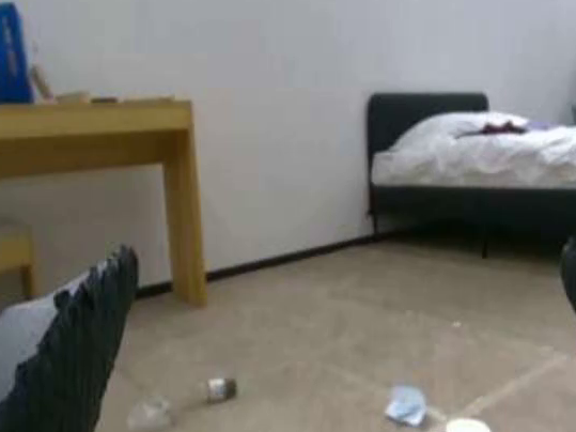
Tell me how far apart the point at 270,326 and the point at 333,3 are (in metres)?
1.991

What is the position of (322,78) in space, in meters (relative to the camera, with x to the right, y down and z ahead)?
(0.234, -0.683, 3.529)

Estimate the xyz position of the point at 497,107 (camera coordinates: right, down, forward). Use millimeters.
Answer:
(1873, -724, 4620)

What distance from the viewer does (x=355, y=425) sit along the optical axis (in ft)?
4.489

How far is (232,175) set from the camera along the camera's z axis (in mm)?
3168

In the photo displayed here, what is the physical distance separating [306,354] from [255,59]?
5.776ft

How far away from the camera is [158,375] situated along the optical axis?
1.827 meters

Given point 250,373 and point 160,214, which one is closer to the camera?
point 250,373

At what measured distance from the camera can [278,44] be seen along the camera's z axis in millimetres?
3330

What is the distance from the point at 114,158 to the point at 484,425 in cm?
205.9

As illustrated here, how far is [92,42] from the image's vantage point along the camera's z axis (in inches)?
106.90

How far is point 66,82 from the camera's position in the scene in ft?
8.702

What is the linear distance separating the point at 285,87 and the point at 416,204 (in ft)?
3.429

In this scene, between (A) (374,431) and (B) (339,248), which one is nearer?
(A) (374,431)

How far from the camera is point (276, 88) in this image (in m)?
3.330

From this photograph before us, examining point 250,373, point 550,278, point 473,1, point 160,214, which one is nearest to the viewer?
point 250,373

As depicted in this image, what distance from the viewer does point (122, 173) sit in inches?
112.12

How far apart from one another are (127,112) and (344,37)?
173.8 centimetres

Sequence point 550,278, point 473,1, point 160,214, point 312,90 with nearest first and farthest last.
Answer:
point 550,278 → point 160,214 → point 312,90 → point 473,1

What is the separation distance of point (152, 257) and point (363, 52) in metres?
1.841

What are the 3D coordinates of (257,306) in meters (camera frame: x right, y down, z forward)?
(-0.149, 0.335, 2.557)

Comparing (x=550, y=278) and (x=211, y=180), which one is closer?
(x=550, y=278)

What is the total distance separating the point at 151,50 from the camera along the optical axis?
9.473 feet
